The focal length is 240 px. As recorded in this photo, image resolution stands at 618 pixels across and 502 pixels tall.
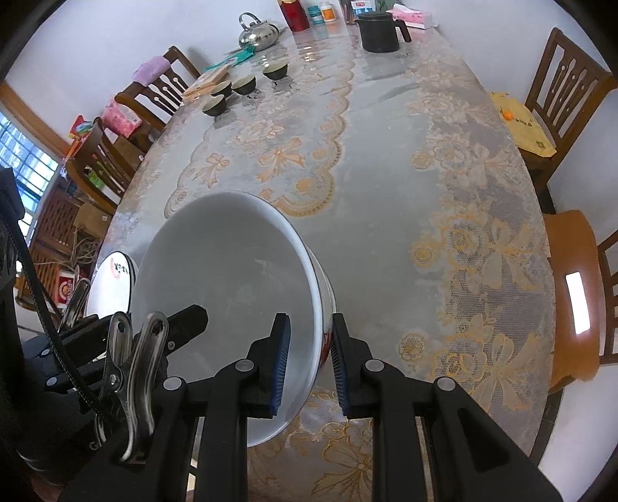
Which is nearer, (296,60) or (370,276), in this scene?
(370,276)

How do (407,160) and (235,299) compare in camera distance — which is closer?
(235,299)

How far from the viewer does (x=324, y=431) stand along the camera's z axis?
0.585 ft

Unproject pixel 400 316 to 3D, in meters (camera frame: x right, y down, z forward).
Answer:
(0.081, 0.051, 0.199)

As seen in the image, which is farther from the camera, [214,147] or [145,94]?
[145,94]

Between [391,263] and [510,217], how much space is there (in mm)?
158

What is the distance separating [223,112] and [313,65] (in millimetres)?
239

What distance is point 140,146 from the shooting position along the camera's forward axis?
137.0 cm

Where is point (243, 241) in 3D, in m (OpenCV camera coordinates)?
(-0.041, -0.011, 0.141)

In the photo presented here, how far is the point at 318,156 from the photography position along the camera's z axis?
0.295 m

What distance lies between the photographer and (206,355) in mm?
146

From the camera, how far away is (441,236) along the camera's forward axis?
213 mm

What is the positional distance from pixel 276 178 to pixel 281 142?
7.5cm

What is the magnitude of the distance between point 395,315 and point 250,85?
53.0cm

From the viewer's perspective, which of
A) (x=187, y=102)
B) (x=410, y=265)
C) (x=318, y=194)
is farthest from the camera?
(x=187, y=102)

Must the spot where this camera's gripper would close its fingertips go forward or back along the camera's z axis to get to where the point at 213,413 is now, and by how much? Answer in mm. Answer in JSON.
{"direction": "back", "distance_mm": 76}

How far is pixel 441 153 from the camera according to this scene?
0.804ft

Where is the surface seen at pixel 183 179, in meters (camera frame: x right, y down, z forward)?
(-0.233, -0.147, 0.376)

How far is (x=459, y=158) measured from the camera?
0.235 m

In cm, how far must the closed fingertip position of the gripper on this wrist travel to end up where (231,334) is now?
6.3

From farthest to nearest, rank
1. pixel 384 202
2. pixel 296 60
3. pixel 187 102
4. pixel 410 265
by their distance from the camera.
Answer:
pixel 187 102 → pixel 296 60 → pixel 384 202 → pixel 410 265

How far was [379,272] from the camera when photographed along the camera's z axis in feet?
0.719

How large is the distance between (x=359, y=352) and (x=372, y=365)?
10 millimetres

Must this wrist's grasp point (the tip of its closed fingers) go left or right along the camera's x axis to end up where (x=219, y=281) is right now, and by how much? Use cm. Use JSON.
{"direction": "left", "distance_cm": 6.2}

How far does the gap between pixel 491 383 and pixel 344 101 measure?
0.433m

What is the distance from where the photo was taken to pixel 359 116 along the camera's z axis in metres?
0.305

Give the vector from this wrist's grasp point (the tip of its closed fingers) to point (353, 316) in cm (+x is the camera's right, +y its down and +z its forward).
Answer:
(3.9, 1.6, 8.3)
